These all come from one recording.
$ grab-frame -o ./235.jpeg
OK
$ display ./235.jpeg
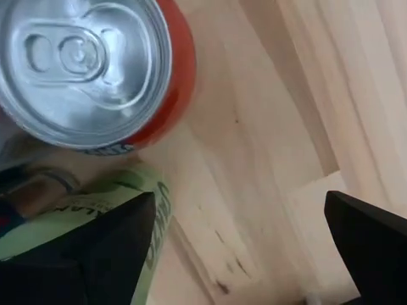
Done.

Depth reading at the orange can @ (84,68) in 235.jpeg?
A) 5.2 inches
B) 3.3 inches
B
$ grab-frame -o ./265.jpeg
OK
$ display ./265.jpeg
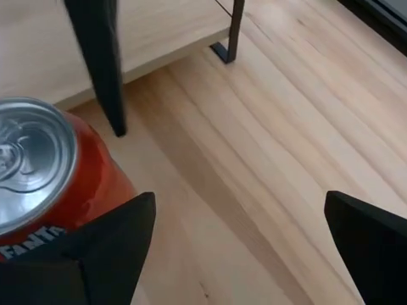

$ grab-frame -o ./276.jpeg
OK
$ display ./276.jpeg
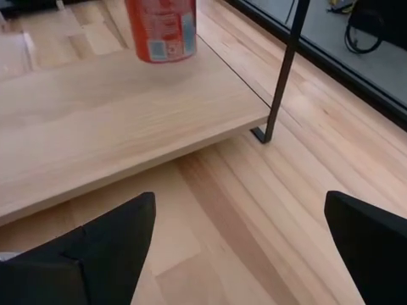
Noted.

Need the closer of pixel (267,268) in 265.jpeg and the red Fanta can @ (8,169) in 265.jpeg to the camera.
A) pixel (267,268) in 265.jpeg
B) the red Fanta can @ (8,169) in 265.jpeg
B
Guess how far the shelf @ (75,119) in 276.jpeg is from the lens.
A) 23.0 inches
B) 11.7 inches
B
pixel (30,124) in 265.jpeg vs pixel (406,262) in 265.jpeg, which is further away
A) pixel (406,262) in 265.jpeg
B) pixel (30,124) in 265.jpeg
B
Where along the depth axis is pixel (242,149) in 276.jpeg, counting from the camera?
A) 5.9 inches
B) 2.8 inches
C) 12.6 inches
C
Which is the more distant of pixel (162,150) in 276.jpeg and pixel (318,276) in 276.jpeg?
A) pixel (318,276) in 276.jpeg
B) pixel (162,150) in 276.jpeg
B
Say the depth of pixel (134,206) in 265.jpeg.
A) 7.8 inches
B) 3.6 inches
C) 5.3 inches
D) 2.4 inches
B
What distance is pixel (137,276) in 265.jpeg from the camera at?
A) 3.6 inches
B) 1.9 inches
A
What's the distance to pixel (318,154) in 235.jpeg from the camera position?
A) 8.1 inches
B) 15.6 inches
A
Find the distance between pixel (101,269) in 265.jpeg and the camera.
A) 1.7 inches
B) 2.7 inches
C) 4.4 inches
B
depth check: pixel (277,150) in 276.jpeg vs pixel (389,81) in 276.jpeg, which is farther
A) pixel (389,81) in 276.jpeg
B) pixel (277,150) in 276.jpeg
A
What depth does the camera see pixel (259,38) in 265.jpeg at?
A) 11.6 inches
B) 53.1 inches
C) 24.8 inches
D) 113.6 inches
A
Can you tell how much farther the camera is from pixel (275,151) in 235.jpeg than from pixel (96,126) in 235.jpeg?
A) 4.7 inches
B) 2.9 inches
A
